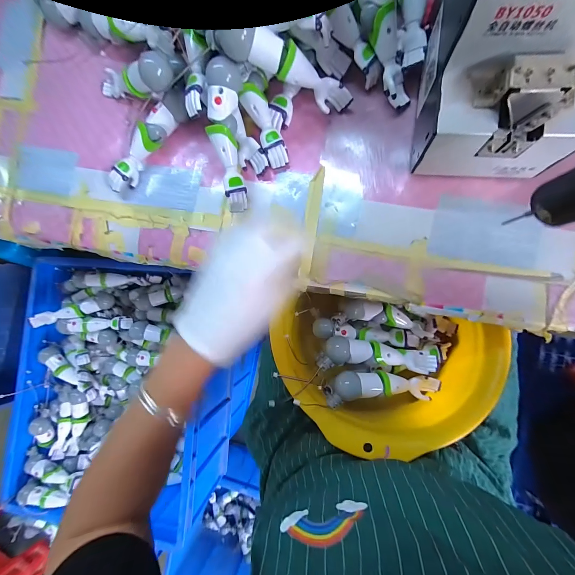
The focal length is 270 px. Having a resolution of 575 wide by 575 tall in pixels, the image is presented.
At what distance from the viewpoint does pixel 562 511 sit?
1.616 ft

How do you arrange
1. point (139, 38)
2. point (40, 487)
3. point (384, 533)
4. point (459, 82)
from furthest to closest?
1. point (40, 487)
2. point (139, 38)
3. point (459, 82)
4. point (384, 533)

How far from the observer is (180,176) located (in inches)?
14.56

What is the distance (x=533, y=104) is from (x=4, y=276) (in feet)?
5.757

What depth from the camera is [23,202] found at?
0.391 metres

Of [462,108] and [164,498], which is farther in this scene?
[164,498]

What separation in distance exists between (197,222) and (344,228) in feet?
0.622

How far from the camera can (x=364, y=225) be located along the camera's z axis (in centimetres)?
32.6

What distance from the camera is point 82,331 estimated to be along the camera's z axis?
57.8cm

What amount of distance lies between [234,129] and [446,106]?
0.697 feet

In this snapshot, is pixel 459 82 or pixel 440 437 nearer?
pixel 459 82

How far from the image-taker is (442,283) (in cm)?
30.7

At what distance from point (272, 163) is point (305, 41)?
0.137 metres

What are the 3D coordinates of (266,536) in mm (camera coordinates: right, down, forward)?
(-17, 200, 221)

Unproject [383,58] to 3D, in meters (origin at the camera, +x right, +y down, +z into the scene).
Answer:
(0.104, -0.249, 0.299)

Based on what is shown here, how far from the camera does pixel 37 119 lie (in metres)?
0.405

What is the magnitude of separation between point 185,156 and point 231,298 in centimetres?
25.6

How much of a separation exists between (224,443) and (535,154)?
0.819 m

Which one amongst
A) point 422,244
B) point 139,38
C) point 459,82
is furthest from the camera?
point 139,38

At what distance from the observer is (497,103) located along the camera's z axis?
0.228m

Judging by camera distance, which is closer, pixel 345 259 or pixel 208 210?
pixel 345 259

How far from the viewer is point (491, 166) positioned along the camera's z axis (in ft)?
0.919

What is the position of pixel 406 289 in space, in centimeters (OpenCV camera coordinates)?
(13.5, 0.2, 31.2)
